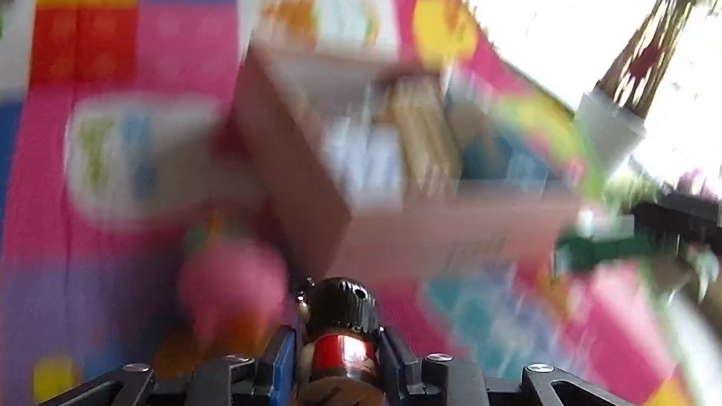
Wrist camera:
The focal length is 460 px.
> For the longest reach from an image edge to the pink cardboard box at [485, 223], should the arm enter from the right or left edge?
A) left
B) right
A) left
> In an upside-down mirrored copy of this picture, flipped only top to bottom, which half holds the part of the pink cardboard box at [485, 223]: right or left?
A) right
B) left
A) right
